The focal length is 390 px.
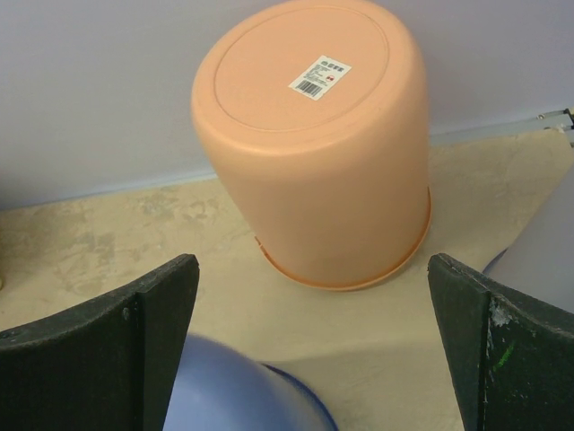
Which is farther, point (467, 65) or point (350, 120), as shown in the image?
point (467, 65)

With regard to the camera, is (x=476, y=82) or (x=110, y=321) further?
(x=476, y=82)

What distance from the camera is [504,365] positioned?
8.5 cm

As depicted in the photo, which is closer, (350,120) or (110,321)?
(110,321)

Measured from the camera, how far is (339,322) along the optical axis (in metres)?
0.454

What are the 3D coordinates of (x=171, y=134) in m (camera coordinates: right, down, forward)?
(-0.163, -0.116, 0.568)

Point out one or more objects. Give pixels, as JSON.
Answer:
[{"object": "blue container", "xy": [234, 386]}]

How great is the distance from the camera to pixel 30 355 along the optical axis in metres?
0.065

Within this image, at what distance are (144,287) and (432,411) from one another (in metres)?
0.379

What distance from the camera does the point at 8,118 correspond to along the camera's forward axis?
0.547 metres

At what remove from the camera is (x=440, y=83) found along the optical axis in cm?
48.7

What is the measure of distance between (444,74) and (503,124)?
5.17 inches

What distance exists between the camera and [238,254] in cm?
53.7

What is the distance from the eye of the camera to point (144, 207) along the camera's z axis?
2.053 feet

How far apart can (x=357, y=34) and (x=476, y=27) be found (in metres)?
0.196

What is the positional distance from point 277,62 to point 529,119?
0.401 metres

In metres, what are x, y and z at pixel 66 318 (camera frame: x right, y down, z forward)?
(-0.049, 0.023, 0.089)

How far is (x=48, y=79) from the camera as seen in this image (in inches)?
19.39
